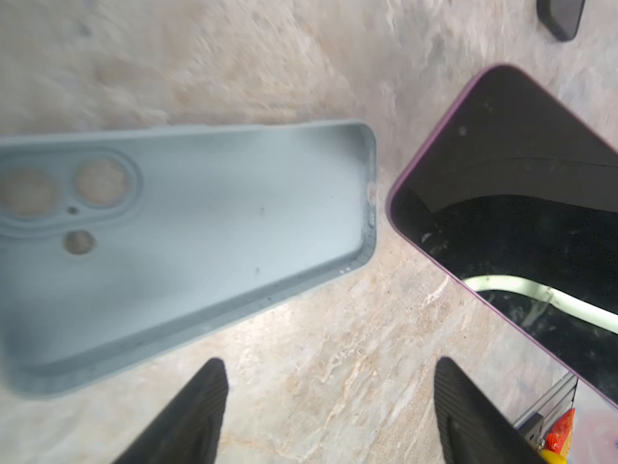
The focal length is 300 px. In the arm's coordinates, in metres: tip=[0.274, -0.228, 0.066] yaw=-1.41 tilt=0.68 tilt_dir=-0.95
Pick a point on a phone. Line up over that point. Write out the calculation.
Phone: pixel (519, 202)
Spot straight below the gripper: (254, 299)
Gap right in the image ≈ 0.075 m
Gap up in the image ≈ 0.045 m
Image right, in the arm's axes = (cos(yaw), sin(yaw)) = (cos(-1.41), sin(-1.41)) = (0.160, -0.987)
Image up, in the arm's axes = (-sin(yaw), cos(yaw)) = (0.987, 0.160)
Move = gap right · image right + gap up · image up = 0.075 · (0.160, -0.987) + 0.045 · (0.987, 0.160) = (0.056, -0.067) m
New position = tip + move = (0.274, -0.228) + (0.056, -0.067) = (0.330, -0.295) m
Distance to move = √(0.056² + (-0.067)²) = 0.087 m
Already lined up (within 0.02 m)? 0.087 ≥ 0.02, so no
